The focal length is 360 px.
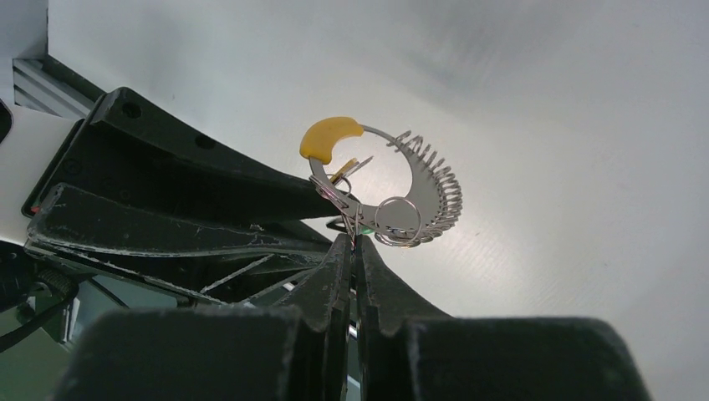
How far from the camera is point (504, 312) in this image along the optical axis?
363mm

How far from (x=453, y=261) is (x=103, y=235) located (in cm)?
30.6

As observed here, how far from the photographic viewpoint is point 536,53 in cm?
28.6

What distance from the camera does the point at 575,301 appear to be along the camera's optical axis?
0.333 meters

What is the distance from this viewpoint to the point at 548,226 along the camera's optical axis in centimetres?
32.2

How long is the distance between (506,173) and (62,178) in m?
0.309

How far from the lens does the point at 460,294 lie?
376 mm

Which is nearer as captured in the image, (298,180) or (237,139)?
(298,180)

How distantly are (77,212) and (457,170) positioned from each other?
287 millimetres

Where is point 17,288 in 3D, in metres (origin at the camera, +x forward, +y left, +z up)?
(0.181, 0.172, -0.045)

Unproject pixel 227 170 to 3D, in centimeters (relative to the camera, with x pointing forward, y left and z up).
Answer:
(17.0, 6.2, 1.5)

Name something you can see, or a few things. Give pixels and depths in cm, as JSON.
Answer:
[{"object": "worktop", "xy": [543, 100], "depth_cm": 29.3}]

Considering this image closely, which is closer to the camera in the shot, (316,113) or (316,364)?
(316,364)

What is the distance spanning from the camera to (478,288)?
36.6cm

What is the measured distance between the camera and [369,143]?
359 mm

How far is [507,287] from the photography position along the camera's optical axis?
35.4 centimetres

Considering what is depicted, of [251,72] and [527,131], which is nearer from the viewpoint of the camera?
[527,131]

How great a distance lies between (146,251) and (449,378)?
0.484 ft
